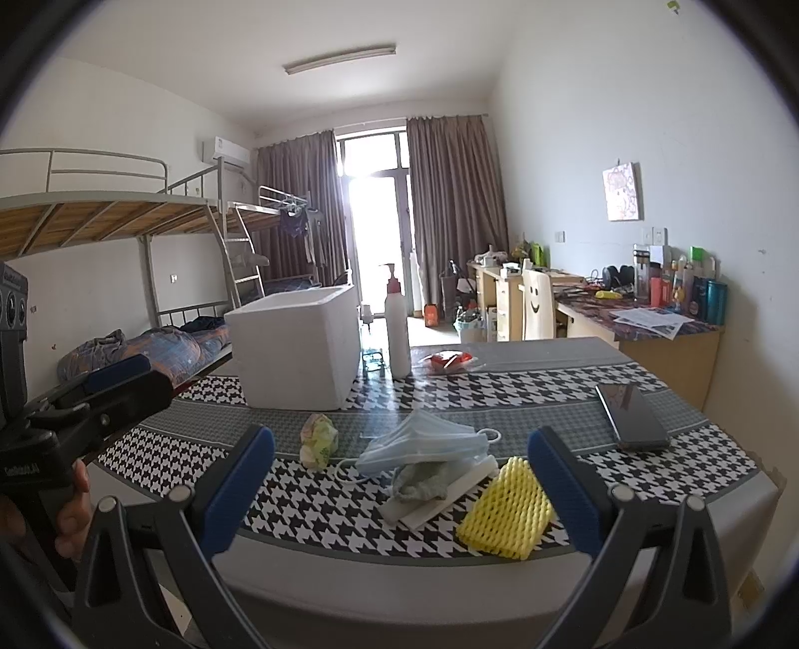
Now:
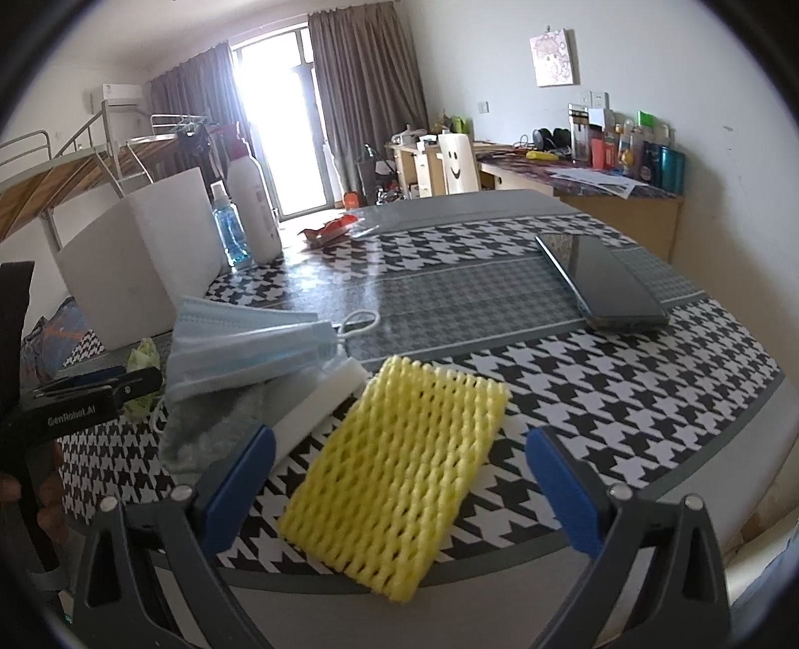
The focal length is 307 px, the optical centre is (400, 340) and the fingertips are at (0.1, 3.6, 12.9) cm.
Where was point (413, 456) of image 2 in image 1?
[525, 502]
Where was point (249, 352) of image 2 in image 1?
[450, 444]
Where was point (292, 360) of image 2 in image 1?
[467, 452]
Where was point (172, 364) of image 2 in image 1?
[409, 443]
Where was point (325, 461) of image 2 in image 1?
[483, 501]
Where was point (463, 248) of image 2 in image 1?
[547, 392]
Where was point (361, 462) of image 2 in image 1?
[501, 503]
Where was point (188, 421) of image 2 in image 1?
[411, 474]
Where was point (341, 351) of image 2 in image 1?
[486, 451]
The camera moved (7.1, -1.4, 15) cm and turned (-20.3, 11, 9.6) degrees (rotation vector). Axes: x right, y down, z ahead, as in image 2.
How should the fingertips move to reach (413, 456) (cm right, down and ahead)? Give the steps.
Match in image 1: (525, 502)
Lens distortion: too large to triangulate
Estimated depth ~ 12.3 cm
Right of the camera ~ 0.5 cm
Down from the camera ~ 4.9 cm
From the fingertips = (right, down, depth) - fingertips = (0.5, 4.9, 12.3) - (0.1, 3.6, 12.9) = (0.4, 1.3, -0.6) cm
Is that point where the fingertips would close? maybe
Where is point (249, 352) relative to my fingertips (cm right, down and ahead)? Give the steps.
Match in image 1: (450, 444)
Lens distortion: too large to triangulate
Estimated depth ~ 13.1 cm
Right of the camera ~ -7.0 cm
Down from the camera ~ 0.5 cm
From the fingertips = (right, down, depth) - fingertips = (-7.0, 0.5, 13.1) - (0.1, 3.6, 12.9) = (-7.1, -3.1, 0.2) cm
Is that point where the fingertips would close? no
